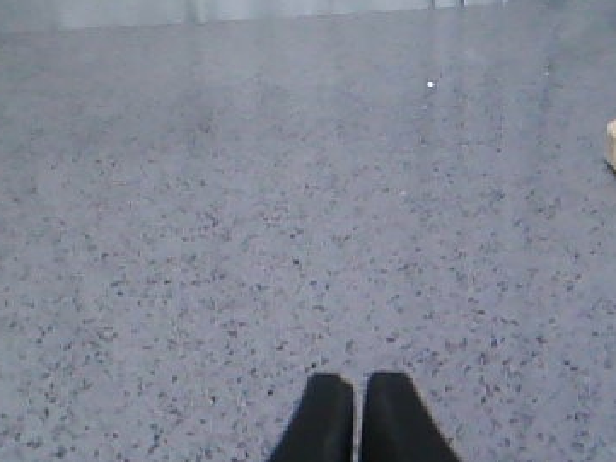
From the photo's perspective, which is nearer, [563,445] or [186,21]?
[563,445]

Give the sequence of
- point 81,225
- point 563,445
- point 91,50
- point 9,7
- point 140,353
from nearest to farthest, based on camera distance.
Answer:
1. point 563,445
2. point 140,353
3. point 81,225
4. point 91,50
5. point 9,7

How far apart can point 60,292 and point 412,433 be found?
0.818 ft

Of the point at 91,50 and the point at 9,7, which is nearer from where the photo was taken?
the point at 91,50

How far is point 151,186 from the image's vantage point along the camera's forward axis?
0.402m

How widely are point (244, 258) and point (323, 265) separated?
0.032m

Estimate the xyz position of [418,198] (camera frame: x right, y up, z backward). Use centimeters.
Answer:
(4.9, 1.4, -36.6)

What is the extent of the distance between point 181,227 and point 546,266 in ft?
0.500

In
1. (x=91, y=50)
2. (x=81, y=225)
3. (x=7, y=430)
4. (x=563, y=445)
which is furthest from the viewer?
(x=91, y=50)

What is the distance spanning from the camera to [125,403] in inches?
10.23

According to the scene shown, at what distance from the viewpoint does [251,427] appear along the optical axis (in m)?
0.244

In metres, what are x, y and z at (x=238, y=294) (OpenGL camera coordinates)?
(-0.025, -0.023, -0.309)

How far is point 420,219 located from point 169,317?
113 mm

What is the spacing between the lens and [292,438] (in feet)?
0.309

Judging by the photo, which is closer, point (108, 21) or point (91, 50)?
point (91, 50)

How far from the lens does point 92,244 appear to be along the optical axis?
35.6 centimetres

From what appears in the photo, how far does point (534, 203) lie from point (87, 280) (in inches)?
7.25

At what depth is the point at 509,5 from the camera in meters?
0.670

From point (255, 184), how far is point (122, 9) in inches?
14.63

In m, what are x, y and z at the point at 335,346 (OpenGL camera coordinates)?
(0.009, -0.037, -0.273)

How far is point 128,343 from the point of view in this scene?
287 millimetres

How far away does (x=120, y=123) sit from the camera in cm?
48.8

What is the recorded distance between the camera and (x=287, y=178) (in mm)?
399
